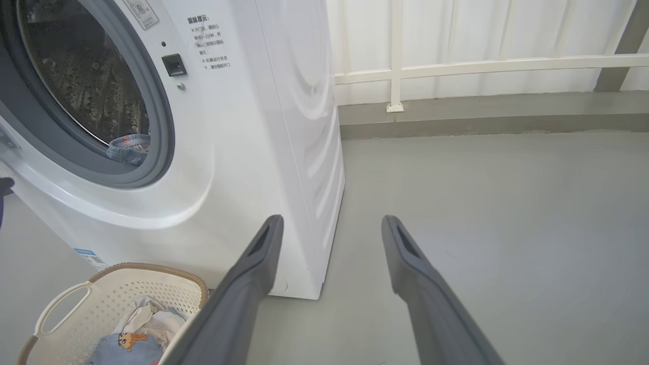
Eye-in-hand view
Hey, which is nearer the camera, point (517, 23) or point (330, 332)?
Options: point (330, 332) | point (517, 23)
point (330, 332)
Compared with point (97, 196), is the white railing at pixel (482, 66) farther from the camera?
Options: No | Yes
Yes
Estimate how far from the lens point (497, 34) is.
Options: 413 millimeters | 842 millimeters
842 millimeters
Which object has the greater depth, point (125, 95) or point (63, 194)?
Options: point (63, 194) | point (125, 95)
point (125, 95)
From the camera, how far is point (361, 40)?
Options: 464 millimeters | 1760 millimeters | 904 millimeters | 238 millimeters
904 millimeters
